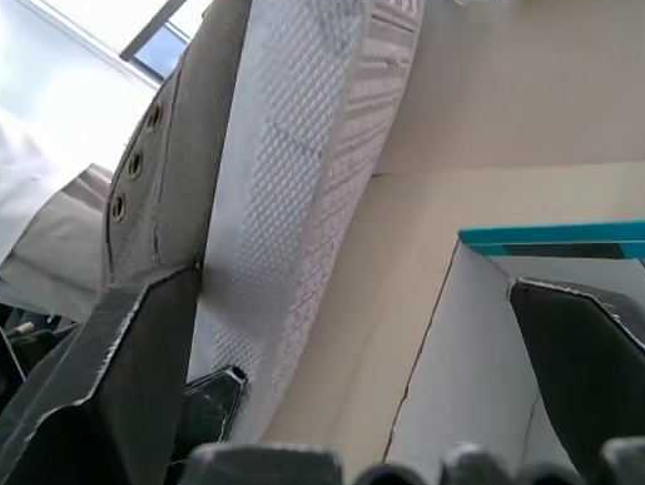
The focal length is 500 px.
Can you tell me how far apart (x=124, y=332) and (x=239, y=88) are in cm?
5.0

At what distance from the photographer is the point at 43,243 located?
0.79 metres

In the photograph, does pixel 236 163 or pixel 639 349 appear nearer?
pixel 639 349

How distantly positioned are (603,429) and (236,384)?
69 millimetres

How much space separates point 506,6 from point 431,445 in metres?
0.39

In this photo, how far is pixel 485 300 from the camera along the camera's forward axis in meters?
0.22

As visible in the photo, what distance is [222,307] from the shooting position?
0.350ft

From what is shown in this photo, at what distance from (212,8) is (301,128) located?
0.03 metres

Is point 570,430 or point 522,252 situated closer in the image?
point 570,430

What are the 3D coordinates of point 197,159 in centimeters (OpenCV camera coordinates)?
(-2.5, -1.7, 10.1)

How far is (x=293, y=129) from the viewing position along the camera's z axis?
90 mm

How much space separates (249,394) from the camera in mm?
108

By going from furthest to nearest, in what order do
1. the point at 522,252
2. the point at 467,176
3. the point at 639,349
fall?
the point at 467,176 > the point at 522,252 > the point at 639,349

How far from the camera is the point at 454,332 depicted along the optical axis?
207 millimetres

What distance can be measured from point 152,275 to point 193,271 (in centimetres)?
1.9

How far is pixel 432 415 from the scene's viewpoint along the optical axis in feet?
0.65

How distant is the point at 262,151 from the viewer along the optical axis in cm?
9.3

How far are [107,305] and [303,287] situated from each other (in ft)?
0.14

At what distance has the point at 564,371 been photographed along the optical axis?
0.269ft

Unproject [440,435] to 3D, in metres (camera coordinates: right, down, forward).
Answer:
(0.048, 0.079, 0.198)

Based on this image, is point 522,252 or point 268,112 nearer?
point 268,112

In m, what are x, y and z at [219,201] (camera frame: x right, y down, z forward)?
(-0.021, -0.008, 0.101)

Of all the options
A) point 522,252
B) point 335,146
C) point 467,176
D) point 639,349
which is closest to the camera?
point 639,349
